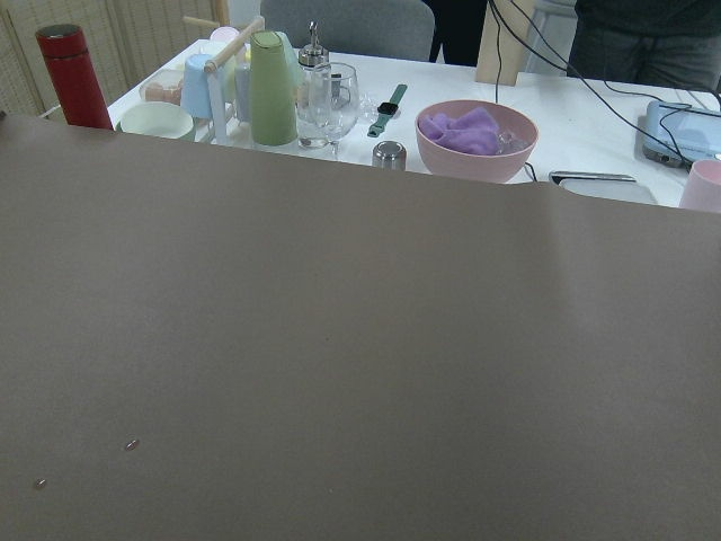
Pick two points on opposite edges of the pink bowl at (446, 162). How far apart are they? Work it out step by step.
Physical size ≈ 18.6 cm
Edge pixels: (416, 132), (533, 147)
Size in pixels = √((533 − 416)² + (147 − 132)²) = 118 px
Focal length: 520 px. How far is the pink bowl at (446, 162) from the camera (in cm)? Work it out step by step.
Depth = focal length × physical size / size in pixels = 520 × 18.6 / 118 = 82.0 cm
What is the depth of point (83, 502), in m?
0.377
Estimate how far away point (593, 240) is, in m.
0.619
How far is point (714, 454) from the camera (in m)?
0.418
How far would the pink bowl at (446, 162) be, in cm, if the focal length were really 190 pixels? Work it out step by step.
Depth = focal length × physical size / size in pixels = 190 × 18.6 / 118 = 29.9 cm
